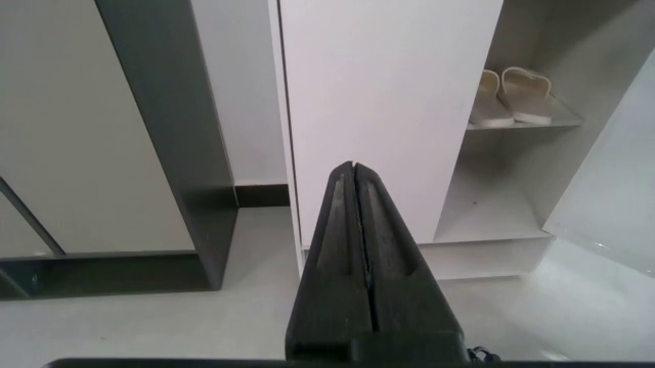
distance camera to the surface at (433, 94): 0.416 m
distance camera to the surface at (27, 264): 0.649 m
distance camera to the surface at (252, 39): 0.621 m
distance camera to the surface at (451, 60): 0.390 m
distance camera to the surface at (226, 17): 0.597 m
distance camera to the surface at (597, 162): 0.495 m
